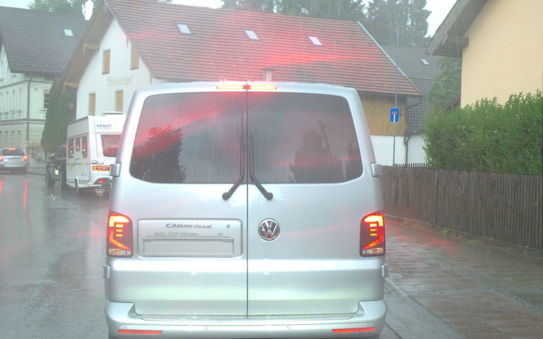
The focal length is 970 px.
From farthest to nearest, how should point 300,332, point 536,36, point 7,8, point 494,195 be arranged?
point 7,8, point 536,36, point 494,195, point 300,332

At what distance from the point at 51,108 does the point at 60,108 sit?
8.51 meters

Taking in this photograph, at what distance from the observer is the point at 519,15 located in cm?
2136

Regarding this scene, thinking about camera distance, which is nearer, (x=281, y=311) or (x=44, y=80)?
(x=281, y=311)

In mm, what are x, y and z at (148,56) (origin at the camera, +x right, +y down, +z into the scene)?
(-6188, -5565, 49432)

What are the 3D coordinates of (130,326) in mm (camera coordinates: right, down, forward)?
(-837, 959, 5829)

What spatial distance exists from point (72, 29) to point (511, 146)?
6418 cm

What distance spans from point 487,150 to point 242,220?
33.7 ft

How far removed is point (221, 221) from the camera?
5.99 m

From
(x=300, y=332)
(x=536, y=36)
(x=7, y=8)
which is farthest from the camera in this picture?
(x=7, y=8)

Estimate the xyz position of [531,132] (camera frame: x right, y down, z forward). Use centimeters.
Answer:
(373, -47, 1381)

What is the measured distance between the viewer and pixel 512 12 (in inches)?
848

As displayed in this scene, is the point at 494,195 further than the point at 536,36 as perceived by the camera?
No

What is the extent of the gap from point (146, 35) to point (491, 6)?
2853 centimetres

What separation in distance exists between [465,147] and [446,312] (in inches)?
432

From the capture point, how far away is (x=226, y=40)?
165ft

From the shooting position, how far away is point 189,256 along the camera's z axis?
5953mm

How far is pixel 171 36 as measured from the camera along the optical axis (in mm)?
48971

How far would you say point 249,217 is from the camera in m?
5.97

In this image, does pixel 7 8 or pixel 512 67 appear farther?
pixel 7 8

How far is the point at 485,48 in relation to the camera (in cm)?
2243

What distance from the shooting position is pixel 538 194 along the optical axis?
13.3 meters

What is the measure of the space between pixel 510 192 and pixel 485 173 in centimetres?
118
